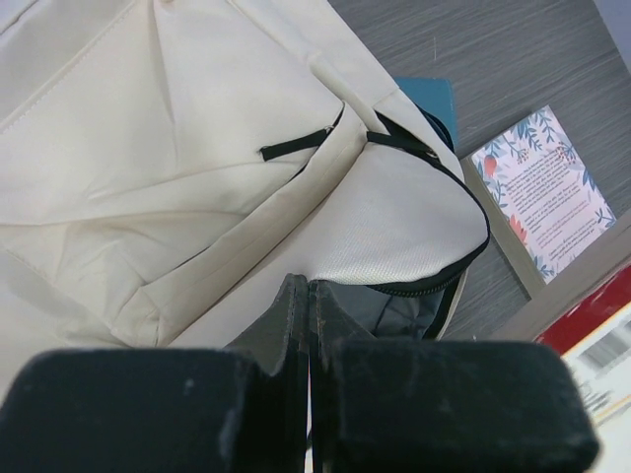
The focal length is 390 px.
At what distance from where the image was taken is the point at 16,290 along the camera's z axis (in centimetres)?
26.1

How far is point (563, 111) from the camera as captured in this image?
1.462ft

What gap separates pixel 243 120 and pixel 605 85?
457mm

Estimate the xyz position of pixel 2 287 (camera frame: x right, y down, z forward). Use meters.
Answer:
(-0.212, 0.033, 0.258)

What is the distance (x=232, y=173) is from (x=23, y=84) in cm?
15.3

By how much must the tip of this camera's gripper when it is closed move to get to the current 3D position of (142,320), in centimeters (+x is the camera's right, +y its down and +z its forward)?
(-11.8, 3.9, 12.0)

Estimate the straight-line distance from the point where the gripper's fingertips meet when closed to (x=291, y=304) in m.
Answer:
0.038

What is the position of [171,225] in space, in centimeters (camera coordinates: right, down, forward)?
(-10.4, -1.0, 27.6)

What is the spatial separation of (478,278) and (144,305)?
31.7 centimetres

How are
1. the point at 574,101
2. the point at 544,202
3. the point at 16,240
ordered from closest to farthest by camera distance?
the point at 16,240 < the point at 544,202 < the point at 574,101

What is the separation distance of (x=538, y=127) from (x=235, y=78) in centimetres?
32.4

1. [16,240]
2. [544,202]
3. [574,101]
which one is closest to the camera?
[16,240]

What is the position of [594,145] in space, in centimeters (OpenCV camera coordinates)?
(32.7, -11.0, 45.1)

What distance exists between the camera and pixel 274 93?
27.2 centimetres

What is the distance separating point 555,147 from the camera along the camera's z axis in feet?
1.347

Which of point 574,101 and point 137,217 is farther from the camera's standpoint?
point 574,101

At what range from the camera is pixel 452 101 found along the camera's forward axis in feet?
1.284

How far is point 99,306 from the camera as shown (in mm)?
269

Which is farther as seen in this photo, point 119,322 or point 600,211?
point 600,211

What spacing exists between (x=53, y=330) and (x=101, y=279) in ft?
0.149

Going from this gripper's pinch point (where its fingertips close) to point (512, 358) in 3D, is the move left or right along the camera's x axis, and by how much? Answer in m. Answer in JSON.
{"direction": "right", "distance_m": 0.020}

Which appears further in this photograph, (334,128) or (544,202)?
(544,202)

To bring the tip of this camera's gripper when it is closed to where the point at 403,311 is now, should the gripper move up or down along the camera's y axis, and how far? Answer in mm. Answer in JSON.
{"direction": "down", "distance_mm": 48}

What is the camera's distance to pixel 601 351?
0.120 metres

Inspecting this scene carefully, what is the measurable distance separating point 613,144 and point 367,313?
37.5cm

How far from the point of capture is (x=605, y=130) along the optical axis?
457mm

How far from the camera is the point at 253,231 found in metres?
0.265
